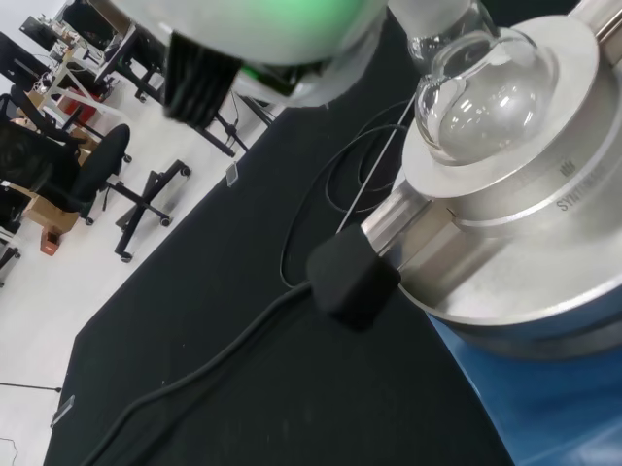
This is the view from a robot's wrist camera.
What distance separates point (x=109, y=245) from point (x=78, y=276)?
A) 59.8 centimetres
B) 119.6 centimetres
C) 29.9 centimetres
C) 29.9 centimetres

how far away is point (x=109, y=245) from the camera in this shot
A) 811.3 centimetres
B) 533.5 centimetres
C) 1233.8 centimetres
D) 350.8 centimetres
D) 350.8 centimetres

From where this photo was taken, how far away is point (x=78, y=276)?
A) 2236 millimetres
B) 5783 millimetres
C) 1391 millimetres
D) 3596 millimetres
D) 3596 millimetres

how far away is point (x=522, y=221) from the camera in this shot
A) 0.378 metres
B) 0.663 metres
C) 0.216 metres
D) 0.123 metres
C) 0.216 metres

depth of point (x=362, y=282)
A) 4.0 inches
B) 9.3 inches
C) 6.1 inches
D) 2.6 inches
B) 9.3 inches

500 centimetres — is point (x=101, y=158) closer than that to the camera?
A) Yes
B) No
A) Yes

